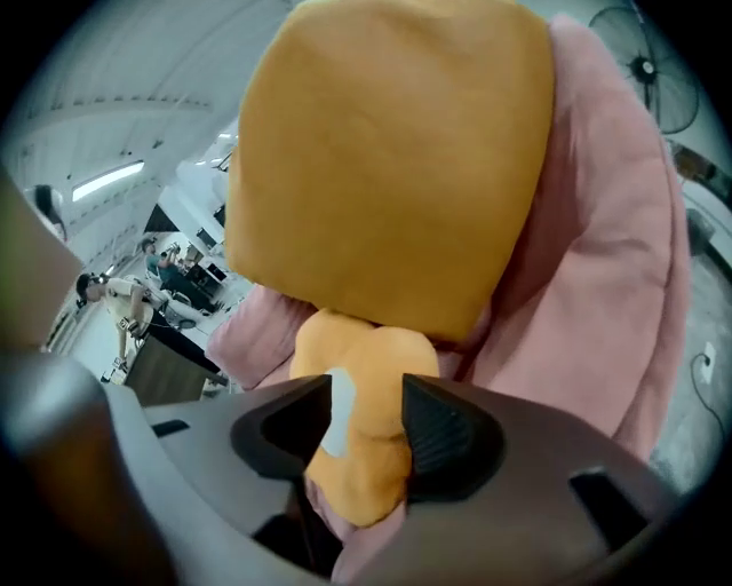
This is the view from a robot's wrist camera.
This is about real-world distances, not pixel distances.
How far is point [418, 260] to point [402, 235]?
26 mm

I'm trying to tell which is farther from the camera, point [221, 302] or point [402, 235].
point [221, 302]

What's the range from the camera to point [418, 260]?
144 mm

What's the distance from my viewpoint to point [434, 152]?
102 mm

